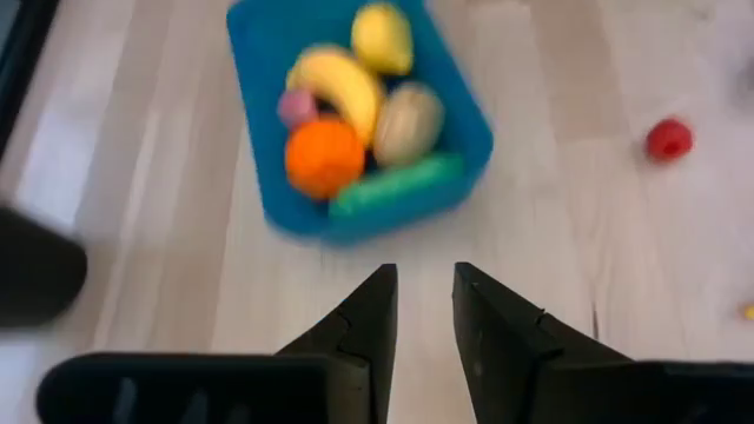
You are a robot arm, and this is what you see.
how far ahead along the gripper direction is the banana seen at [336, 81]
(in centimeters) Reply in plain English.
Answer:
Something like 17.6 cm.
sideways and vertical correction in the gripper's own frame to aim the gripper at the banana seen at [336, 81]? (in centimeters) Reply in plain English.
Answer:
Move the gripper 4.1 cm to the left and 5.3 cm up.
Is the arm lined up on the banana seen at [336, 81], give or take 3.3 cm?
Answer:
no
